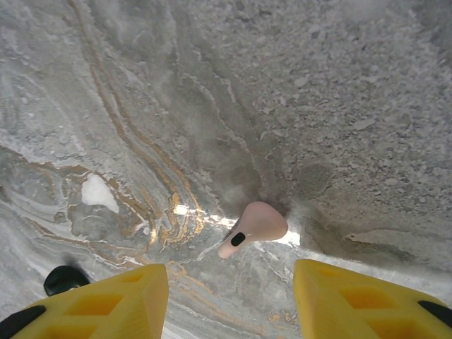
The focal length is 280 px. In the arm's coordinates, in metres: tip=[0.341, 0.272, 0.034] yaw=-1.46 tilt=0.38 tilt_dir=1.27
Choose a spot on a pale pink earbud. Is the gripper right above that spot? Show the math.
Pale pink earbud: pixel (261, 224)
Spot straight below the gripper: (246, 243)
Offset right in the image ≈ 0.008 m
Offset up in the image ≈ 0.013 m
Image right, in the arm's axes = (cos(yaw), sin(yaw)) = (cos(-1.46), sin(-1.46)) = (0.111, -0.994)
Image up, in the arm's axes = (-sin(yaw), cos(yaw)) = (0.994, 0.111)
Move = offset right × image right + offset up × image up = 0.008 × (0.111, -0.994) + 0.013 × (0.994, 0.111) = (0.014, -0.007) m
Target = tip + move = (0.341, 0.272) + (0.014, -0.007) = (0.355, 0.265) m
Length of the move = √(0.014² + (-0.007)²) = 0.016 m
Lined up (within 0.02 m)? 0.016 < 0.02, so yes
